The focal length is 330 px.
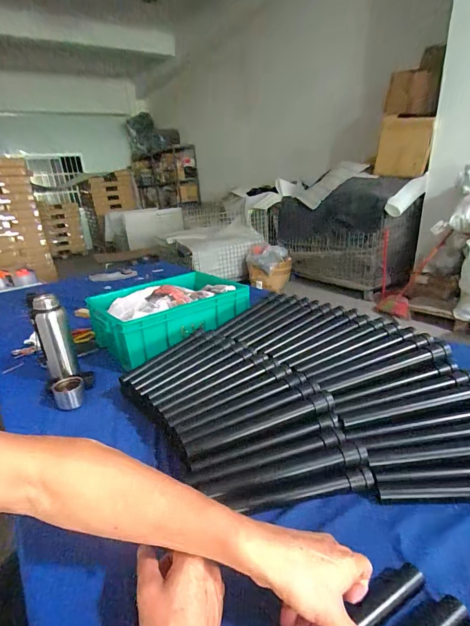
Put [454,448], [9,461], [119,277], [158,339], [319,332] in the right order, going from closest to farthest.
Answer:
[9,461], [454,448], [319,332], [158,339], [119,277]

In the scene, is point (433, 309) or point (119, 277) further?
point (433, 309)

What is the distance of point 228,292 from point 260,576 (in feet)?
2.339

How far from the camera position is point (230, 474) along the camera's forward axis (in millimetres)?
455

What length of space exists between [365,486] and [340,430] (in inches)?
3.33

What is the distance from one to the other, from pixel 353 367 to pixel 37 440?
50.6 cm

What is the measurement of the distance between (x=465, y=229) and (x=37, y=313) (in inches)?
105.53

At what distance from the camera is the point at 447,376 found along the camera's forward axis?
57.1 centimetres

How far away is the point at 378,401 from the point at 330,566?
0.311 m

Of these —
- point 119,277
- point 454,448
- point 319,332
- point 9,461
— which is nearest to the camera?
point 9,461

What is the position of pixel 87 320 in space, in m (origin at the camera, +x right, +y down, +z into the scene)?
(-0.547, 0.036, 1.203)

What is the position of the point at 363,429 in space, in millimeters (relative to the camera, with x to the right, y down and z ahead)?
(199, 186, 515)

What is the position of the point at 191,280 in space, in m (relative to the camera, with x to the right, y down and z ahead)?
(-0.151, -0.101, 1.125)

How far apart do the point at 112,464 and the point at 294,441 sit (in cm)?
28.7

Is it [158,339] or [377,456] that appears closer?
[377,456]

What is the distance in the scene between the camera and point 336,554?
300 millimetres

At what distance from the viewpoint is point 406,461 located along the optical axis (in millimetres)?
468

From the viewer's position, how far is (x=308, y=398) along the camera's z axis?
0.538m

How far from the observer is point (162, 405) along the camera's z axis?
0.580m

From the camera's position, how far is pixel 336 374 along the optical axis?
1.969ft

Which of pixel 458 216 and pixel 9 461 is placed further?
pixel 458 216

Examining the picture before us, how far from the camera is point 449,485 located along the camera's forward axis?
0.442m

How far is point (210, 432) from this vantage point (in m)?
0.506
